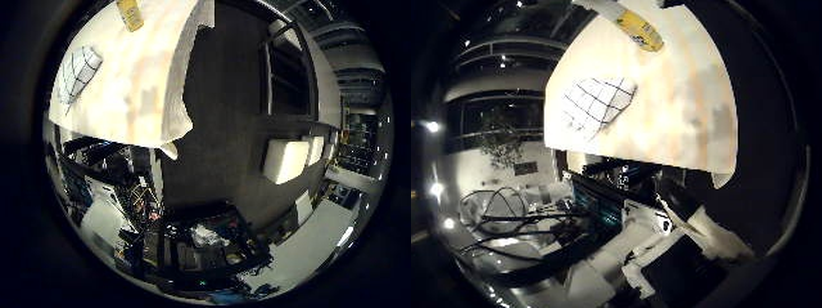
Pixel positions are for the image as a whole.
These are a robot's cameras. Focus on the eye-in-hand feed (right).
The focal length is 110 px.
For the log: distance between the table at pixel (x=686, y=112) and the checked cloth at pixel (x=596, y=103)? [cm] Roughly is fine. Roughly 24 cm in a straight line.
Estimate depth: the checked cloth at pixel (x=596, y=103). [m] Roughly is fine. 0.29 m.
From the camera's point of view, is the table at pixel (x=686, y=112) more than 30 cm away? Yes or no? No.
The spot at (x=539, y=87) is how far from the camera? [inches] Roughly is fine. Close to 76 in.
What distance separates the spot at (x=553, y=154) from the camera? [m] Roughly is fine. 3.08 m, roughly.
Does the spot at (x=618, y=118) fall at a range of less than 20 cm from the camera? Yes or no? No.
